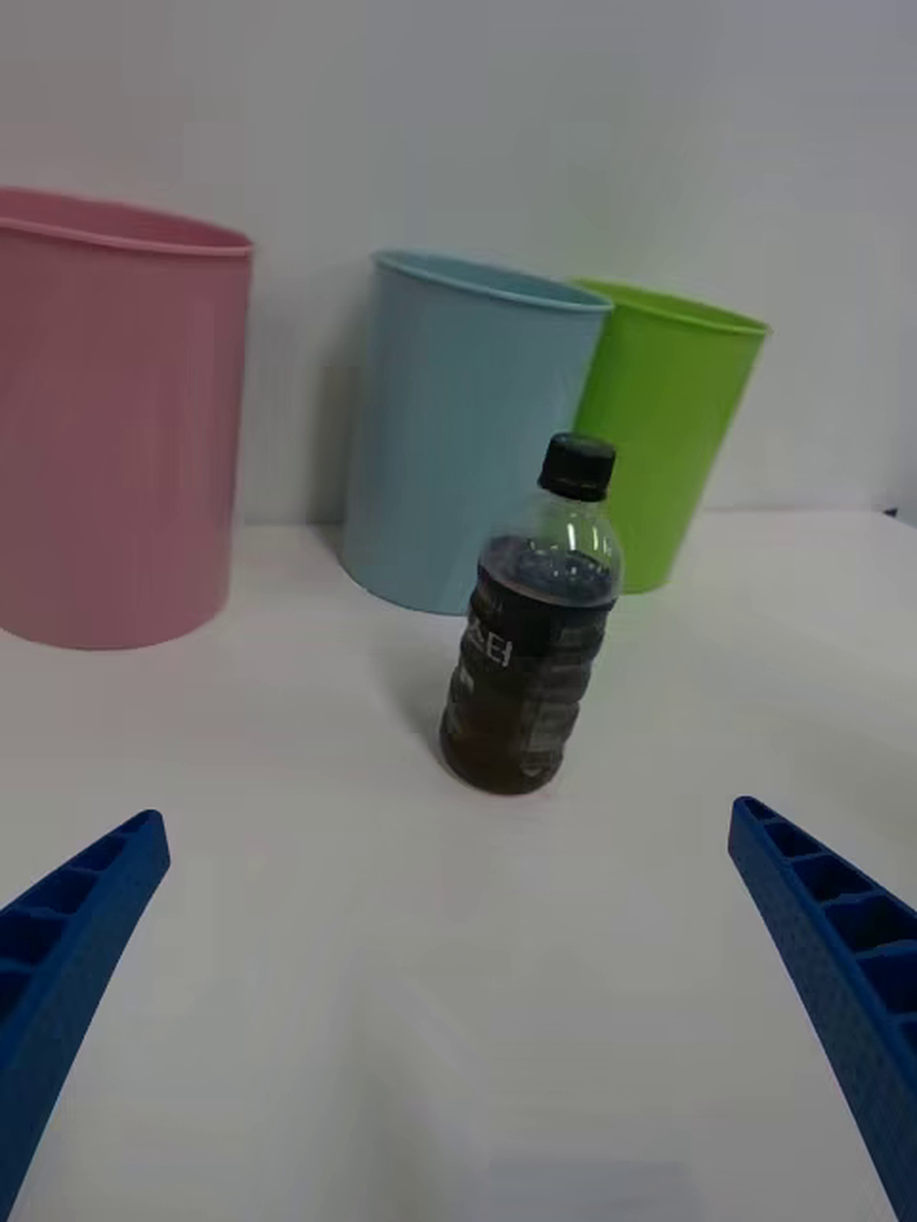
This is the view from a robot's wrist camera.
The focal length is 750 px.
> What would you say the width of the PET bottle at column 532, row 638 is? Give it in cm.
It measures about 6.5 centimeters.
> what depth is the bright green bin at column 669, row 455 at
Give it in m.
The bright green bin at column 669, row 455 sits about 0.564 meters away.
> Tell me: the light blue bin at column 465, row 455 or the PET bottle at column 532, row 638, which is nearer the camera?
Pretty sure it's the PET bottle.
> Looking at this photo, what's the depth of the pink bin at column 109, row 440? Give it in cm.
Around 37.4 centimeters.
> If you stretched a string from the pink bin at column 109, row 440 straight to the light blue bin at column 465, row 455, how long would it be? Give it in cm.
I'd say 20.9 centimeters.
